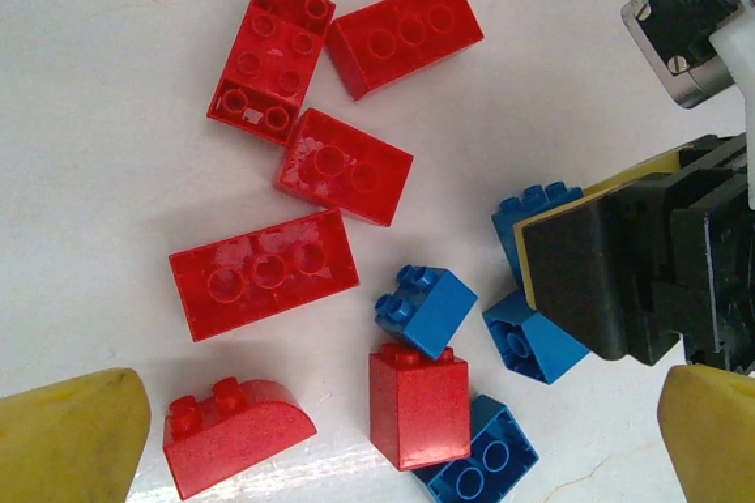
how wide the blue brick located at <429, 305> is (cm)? Somewhere near 3.0 cm.
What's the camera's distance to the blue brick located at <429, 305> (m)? Roughly 0.202 m from the viewpoint.
